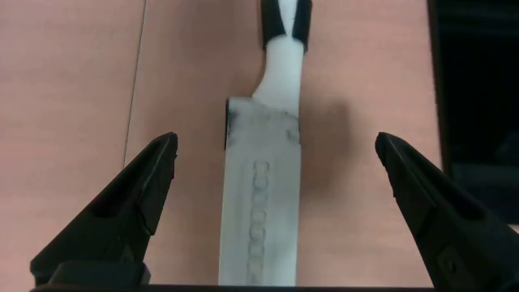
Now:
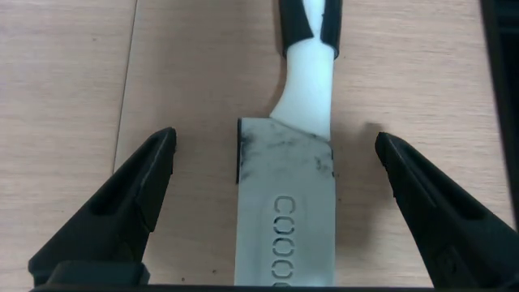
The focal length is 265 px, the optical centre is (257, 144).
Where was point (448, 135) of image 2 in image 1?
[396, 116]
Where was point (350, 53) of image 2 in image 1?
[318, 49]
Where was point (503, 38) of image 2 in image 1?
[444, 39]
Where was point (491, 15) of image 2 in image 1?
[436, 20]
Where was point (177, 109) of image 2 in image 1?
[177, 91]
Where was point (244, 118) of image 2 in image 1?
[231, 97]
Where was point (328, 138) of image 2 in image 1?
[296, 115]
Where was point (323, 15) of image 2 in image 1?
[294, 18]
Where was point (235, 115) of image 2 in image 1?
[225, 97]
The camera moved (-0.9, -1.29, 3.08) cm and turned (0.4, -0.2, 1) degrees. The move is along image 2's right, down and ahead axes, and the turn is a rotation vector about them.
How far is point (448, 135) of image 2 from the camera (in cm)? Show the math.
Match in image 1: (396, 116)
Lens distortion: small
With the camera's turn undone = (396, 116) rotated by (-0.4, 0.2, -1) degrees = (397, 115)
Disparity in x = 397 - 448 = -51 px
Pixels from centre = 397 - 257 = 140 px
Depth = (focal length × move right - pixels from centre × move ahead) / disparity = (265 × (-0.9) - 140 × 3.08) / (-51) = (-238.5 - 431.2) / (-51) = -669.7 / (-51) = 13.1 cm
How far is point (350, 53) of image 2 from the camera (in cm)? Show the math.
Match in image 1: (318, 49)
Lens distortion: small
With the camera's turn undone = (318, 49) rotated by (-0.4, 0.2, -1) degrees = (317, 50)
Disparity in x = 317 - 350 = -33 px
Pixels from centre = 317 - 257 = 60 px
Depth = (focal length × move right - pixels from centre × move ahead) / disparity = (265 × (-0.9) - 60 × 3.08) / (-33) = (-238.5 - 184.8) / (-33) = -423.3 / (-33) = 12.8 cm
